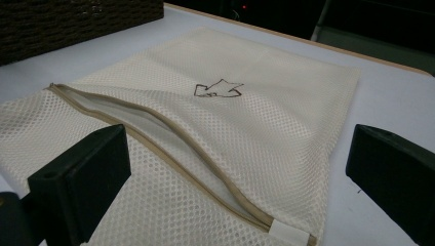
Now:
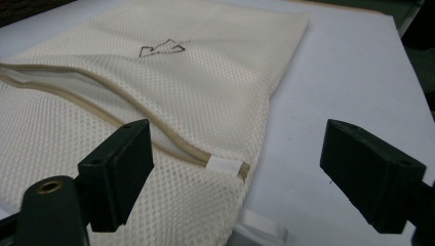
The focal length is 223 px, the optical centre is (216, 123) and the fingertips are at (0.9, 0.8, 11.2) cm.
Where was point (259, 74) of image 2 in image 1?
[316, 131]
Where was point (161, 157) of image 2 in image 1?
[223, 213]
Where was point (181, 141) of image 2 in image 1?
[243, 199]
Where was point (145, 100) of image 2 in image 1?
[210, 150]
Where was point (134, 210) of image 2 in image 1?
out of view
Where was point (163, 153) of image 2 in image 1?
[225, 209]
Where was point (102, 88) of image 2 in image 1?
[168, 131]
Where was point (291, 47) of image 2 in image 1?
[345, 104]
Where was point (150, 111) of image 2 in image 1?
[215, 162]
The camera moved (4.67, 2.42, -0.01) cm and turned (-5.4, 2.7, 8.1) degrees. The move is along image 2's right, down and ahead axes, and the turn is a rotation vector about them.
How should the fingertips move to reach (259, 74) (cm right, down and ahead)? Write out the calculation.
Same point in image 1: (316, 131)
Lens distortion: small
With the camera's turn undone = (316, 131) rotated by (5.4, -2.7, -8.1) degrees = (303, 97)
Shift in x = 303 − 259 = 44 px
Pixels from centre = 303 − 216 = 87 px
Depth = (focal length × move right − pixels from centre × move ahead) / shift = (223 × 4.67 − 87 × (-0.01)) / 44 = (1041.41 − (-0.87)) / 44 = 1042.28 / 44 = 23.7 cm
Right of the camera = (x − centre x) × depth / focal length = (259 − 216) × 23.7 / 223 = 4.6 cm
Down from the camera = (y − centre y) × depth / focal length = (74 − 123) × 23.7 / 223 = -5.2 cm
Offset = (right, down, depth) − fingertips = (4.6, -5.2, 23.7) − (0.9, 0.8, 11.2) = (3.7, -6.0, 12.5) cm
Would the fingertips close on that exact spot? no
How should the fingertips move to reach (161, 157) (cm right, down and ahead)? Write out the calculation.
Same point in image 1: (223, 213)
Lens distortion: small
With the camera's turn undone = (223, 213) rotated by (5.4, -2.7, -8.1) degrees = (223, 188)
Shift in x = 223 − 161 = 62 px
Pixels from centre = 223 − 216 = 7 px
Depth = (focal length × move right − pixels from centre × move ahead) / shift = (223 × 4.67 − 7 × (-0.01)) / 62 = (1041.41 − (-0.07)) / 62 = 1041.48 / 62 = 16.8 cm
Right of the camera = (x − centre x) × depth / focal length = (161 − 216) × 16.8 / 223 = -4.1 cm
Down from the camera = (y − centre y) × depth / focal length = (157 − 123) × 16.8 / 223 = 2.6 cm
Offset = (right, down, depth) − fingertips = (-4.1, 2.6, 16.8) − (0.9, 0.8, 11.2) = (-5.0, 1.8, 5.6) cm
Would the fingertips close on that exact spot? no
